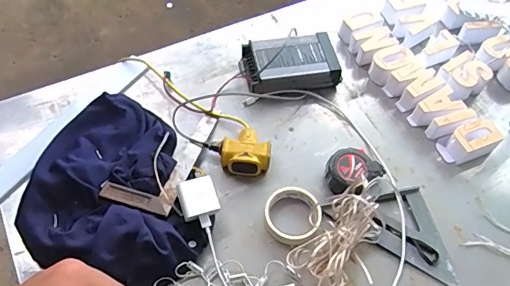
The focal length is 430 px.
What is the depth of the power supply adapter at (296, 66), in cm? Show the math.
Edges: (240, 70), (337, 58)
True size: about 19.4 cm
Size in the image = sqrt((337 - 240)^2 + (70 - 58)^2) = 98 px
Distance = focal length * true size / size in the image = 430 * 19.4 / 98 = 85.1 cm
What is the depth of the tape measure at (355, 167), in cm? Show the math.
Edges: (327, 186), (380, 163)
True size: about 9.7 cm
Size in the image = sqrt((380 - 327)^2 + (186 - 163)^2) = 58 px
Distance = focal length * true size / size in the image = 430 * 9.7 / 58 = 71.9 cm
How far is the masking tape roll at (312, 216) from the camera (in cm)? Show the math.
Edges: (292, 186), (292, 246)
True size: about 9.5 cm
Size in the image = 246 - 186 = 60 px
Distance = focal length * true size / size in the image = 430 * 9.5 / 60 = 68.1 cm
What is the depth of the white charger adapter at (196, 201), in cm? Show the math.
Edges: (199, 177), (210, 215)
True size: about 6.2 cm
Size in the image = sqrt((210 - 199)^2 + (215 - 177)^2) = 40 px
Distance = focal length * true size / size in the image = 430 * 6.2 / 40 = 66.7 cm
